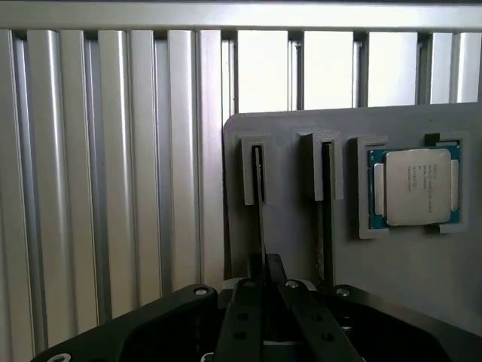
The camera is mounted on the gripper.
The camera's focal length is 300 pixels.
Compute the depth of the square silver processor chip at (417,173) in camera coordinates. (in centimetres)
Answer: 16 centimetres.
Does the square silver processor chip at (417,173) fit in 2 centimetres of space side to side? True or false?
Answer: False.
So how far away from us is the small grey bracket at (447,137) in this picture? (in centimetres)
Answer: 17 centimetres.
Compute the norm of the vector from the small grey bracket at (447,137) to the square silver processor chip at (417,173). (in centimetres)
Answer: 3 centimetres.
